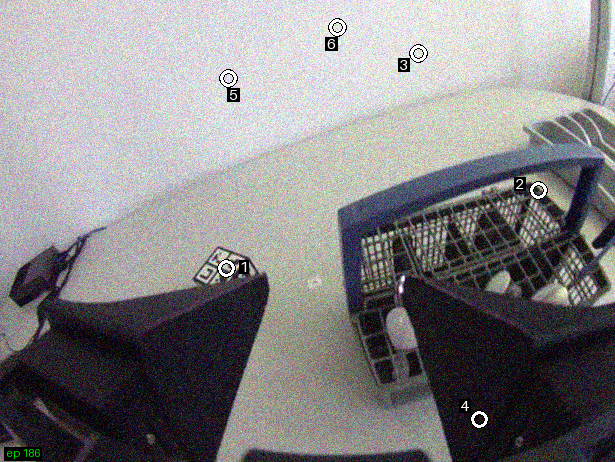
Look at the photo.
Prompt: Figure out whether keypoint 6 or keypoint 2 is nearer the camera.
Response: Keypoint 2

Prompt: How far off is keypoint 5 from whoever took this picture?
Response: 52.7 cm

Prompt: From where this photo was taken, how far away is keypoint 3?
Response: 57.5 cm

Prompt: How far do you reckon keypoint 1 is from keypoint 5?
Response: 40.2 cm

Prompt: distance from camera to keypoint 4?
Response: 5.6 cm

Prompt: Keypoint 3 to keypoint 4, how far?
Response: 74.4 cm

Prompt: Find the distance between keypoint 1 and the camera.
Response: 35.4 cm

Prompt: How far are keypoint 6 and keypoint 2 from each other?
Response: 51.4 cm

